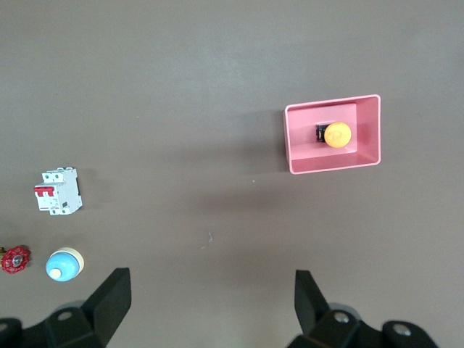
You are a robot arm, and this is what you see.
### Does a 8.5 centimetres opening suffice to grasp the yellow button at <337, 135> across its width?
yes

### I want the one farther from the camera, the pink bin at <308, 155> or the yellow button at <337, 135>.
pink bin

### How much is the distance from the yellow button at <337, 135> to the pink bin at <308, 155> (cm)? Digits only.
9.5

